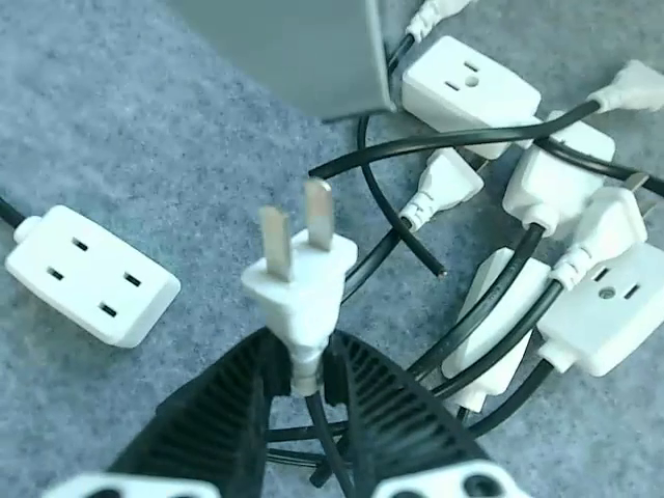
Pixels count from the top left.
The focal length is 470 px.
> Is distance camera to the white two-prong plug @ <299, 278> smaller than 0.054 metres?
No
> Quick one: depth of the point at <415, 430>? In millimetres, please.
89 millimetres
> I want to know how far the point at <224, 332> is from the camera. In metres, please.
0.177 metres
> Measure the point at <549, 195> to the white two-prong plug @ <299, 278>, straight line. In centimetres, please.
12.1 centimetres
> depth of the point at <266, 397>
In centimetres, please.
10.4 centimetres
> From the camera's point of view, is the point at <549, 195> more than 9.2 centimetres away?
Yes
